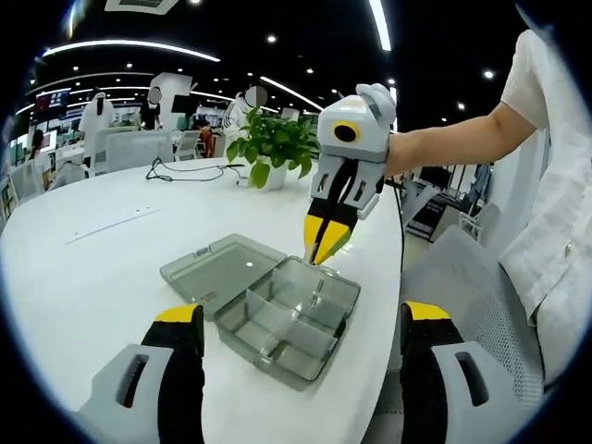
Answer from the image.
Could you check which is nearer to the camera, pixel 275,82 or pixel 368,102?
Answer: pixel 368,102
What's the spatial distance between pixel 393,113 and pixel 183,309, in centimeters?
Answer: ~23.7cm
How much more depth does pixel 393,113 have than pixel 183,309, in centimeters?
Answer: ~7.2cm
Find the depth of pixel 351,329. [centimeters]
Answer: ~23.1cm
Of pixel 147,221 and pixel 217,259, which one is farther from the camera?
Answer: pixel 147,221
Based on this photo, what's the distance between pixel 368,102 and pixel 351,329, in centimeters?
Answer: ~27.9cm
